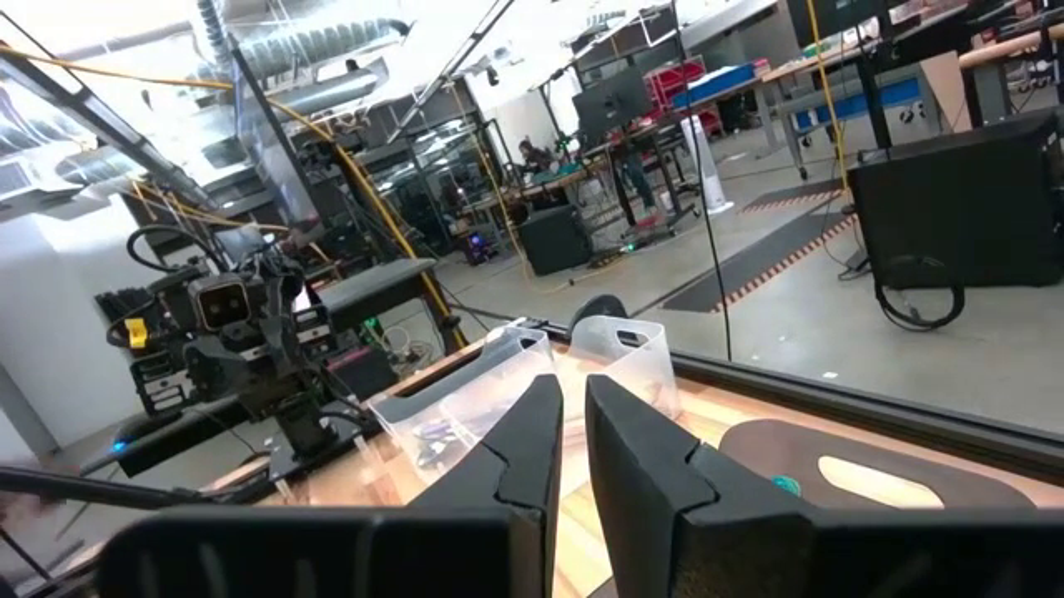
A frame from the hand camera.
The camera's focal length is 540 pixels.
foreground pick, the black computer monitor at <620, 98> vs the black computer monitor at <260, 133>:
black computer monitor at <260, 133>
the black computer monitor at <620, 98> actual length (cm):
57
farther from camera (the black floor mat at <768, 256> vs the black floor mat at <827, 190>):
black floor mat at <827, 190>
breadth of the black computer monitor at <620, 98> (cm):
36
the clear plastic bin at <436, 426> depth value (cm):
58
